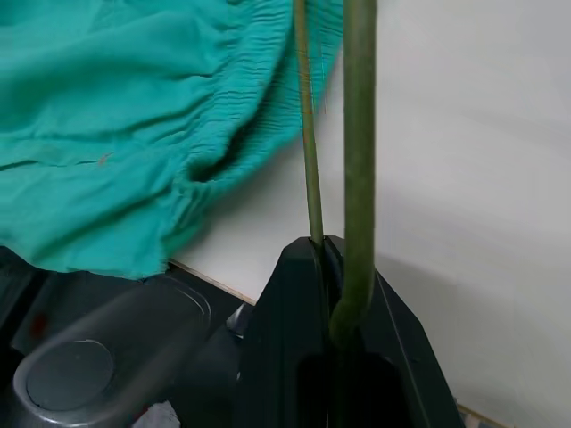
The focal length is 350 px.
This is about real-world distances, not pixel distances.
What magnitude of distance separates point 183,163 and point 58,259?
0.243 ft

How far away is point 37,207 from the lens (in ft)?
0.484

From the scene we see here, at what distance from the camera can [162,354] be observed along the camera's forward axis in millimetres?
302

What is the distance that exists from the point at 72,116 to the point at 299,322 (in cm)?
14.6

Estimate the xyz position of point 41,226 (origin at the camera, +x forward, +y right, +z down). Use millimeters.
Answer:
(147, -101, 5)

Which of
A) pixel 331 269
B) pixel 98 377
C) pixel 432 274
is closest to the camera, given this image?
pixel 331 269

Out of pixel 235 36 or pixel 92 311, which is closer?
pixel 235 36

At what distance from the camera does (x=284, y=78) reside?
0.143 m

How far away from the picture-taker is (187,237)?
142 millimetres

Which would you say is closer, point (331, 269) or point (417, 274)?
point (331, 269)

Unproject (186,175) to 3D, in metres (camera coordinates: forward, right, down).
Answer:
(0.132, -0.036, -0.015)

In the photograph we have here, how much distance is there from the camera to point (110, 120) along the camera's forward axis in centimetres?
15.0

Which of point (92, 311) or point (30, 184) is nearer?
point (30, 184)

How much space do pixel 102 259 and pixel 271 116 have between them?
0.306ft

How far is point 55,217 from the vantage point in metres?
0.145

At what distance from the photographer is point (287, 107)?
0.467ft

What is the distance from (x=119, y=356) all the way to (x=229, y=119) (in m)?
0.230

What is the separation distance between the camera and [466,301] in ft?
0.440

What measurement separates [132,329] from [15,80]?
0.216 meters

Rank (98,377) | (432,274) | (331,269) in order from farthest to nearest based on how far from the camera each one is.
1. (98,377)
2. (432,274)
3. (331,269)

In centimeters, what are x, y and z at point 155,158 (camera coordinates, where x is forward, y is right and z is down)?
(13.9, -5.0, -2.2)

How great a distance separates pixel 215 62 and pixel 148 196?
0.204ft

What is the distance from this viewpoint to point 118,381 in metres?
0.263
